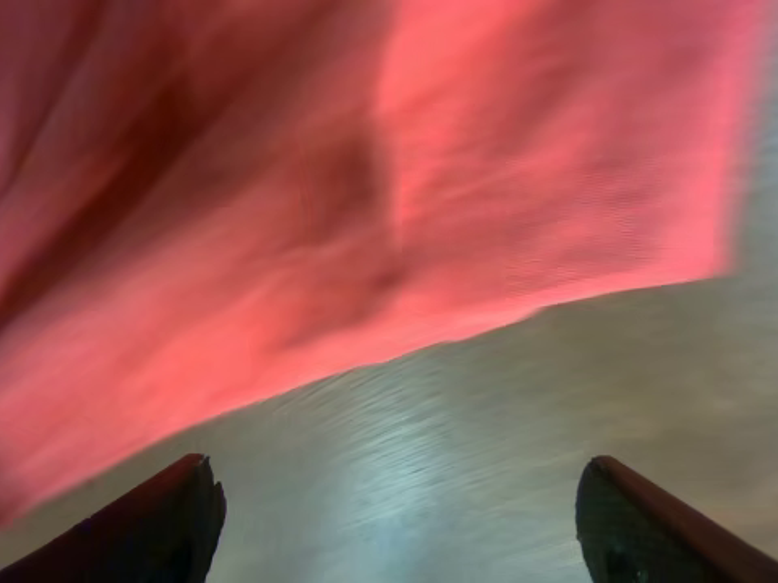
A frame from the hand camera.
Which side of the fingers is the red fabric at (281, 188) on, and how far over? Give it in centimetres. Roughly 3.9 centimetres to the left for the red fabric at (281, 188).
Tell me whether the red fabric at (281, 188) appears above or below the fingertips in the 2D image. In the 2D image, the red fabric at (281, 188) is above the fingertips.
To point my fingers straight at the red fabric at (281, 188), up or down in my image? Should be up.
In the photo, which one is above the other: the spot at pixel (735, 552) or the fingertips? In the photo, the fingertips are above the spot at pixel (735, 552).
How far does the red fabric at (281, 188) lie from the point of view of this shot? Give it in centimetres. 17.4 centimetres from the camera.
